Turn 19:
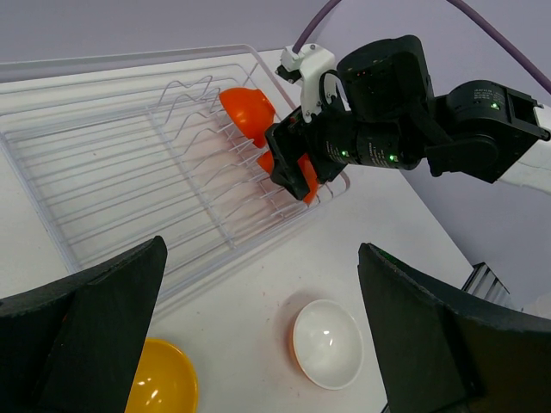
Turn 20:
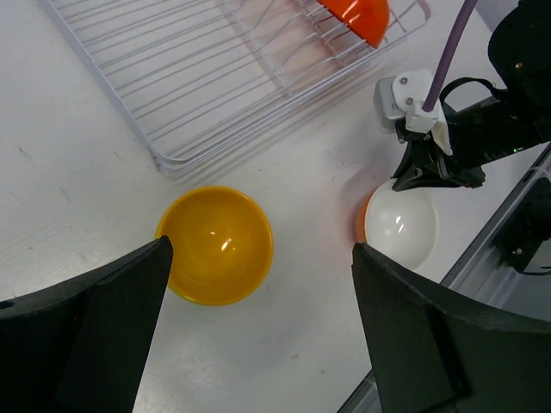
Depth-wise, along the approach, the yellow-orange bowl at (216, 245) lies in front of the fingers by 111 millimeters.
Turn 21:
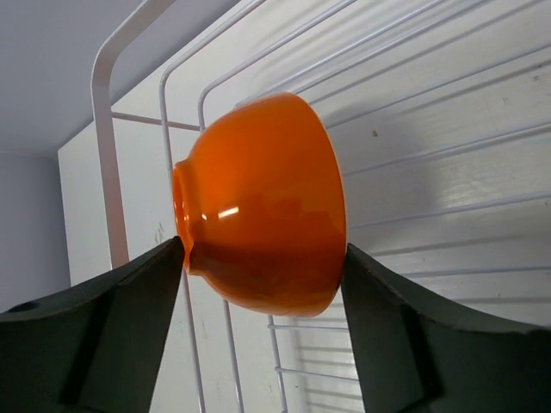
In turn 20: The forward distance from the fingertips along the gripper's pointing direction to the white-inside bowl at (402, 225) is 188 millimeters.
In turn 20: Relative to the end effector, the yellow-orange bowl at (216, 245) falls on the left.
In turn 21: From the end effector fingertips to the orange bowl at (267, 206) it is 31 millimeters.
